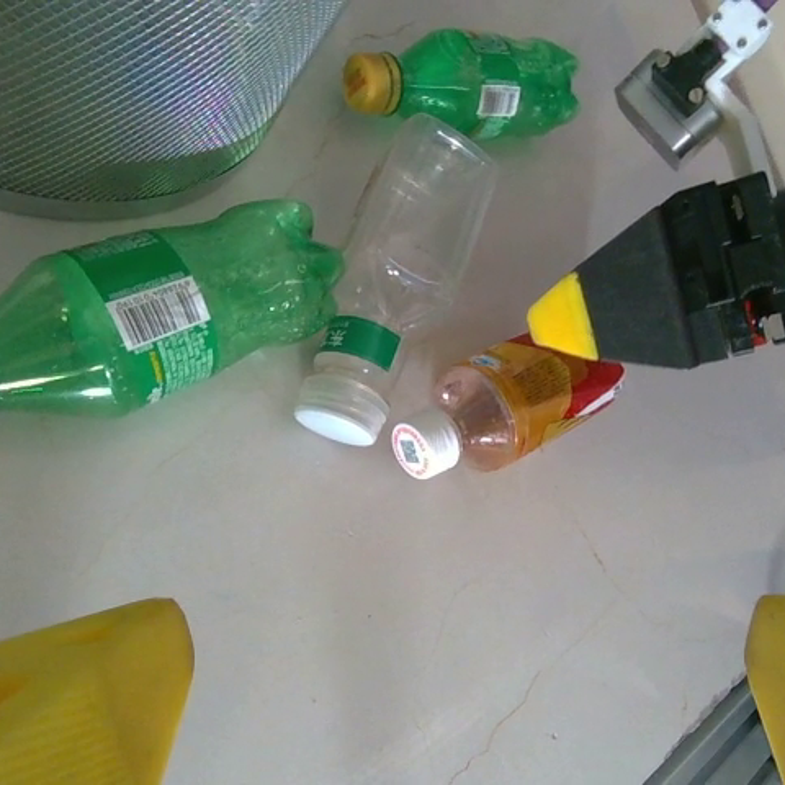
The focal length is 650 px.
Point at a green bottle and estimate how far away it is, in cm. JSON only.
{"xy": [116, 322], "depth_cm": 21.1}
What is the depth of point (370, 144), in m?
0.373
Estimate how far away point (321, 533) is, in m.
0.293
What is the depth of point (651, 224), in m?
0.228
